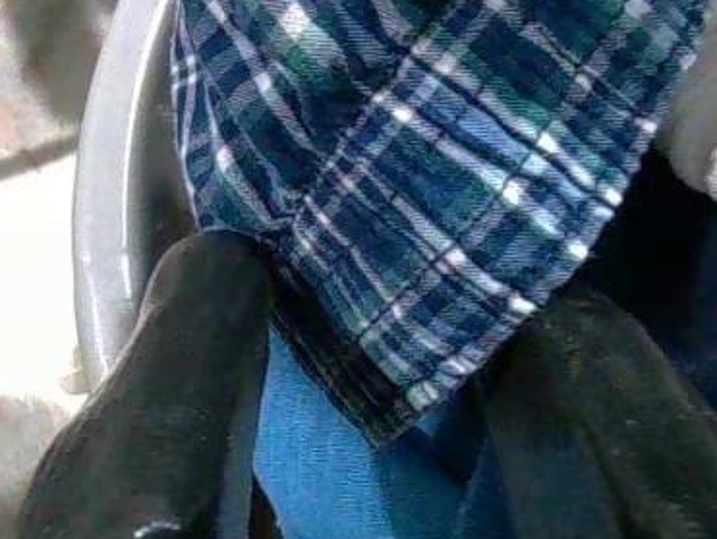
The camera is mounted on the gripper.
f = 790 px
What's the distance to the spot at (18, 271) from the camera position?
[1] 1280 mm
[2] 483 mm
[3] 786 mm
3
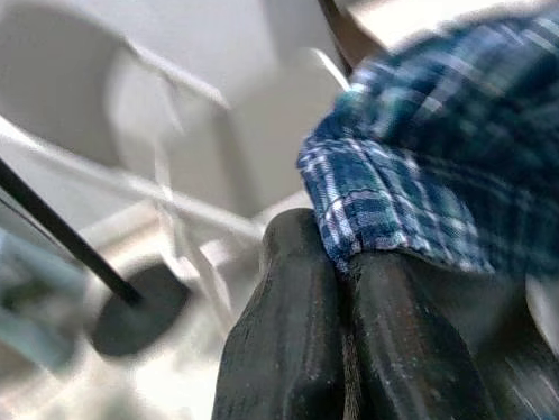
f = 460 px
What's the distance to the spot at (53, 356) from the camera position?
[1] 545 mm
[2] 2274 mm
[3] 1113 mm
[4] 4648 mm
3
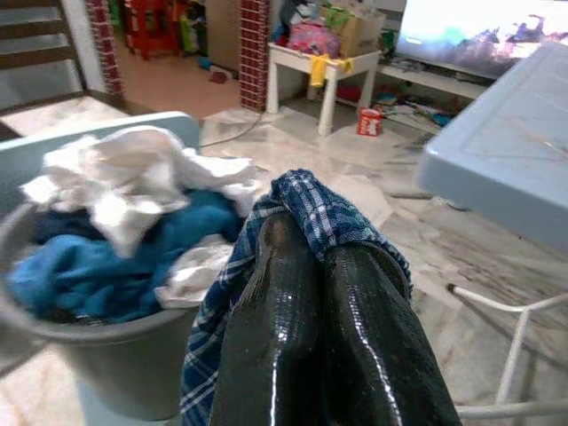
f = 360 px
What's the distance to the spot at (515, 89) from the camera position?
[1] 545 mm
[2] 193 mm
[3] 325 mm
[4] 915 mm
1
